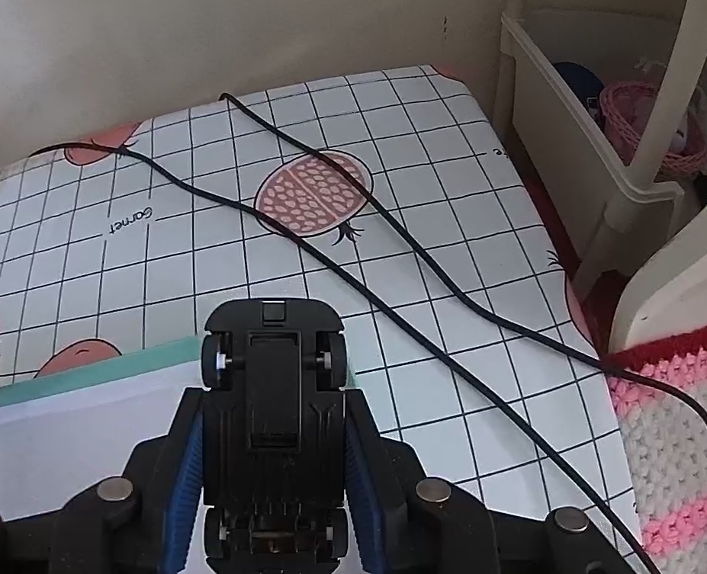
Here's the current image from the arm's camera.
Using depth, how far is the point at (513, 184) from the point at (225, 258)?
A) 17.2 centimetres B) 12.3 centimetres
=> A
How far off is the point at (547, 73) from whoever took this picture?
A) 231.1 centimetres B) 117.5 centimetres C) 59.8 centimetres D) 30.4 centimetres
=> D
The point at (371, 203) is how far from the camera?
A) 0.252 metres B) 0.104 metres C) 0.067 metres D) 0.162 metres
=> A
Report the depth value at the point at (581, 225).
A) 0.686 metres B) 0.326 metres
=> B
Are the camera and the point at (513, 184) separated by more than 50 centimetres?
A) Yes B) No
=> B
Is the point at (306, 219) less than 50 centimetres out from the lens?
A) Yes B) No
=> A
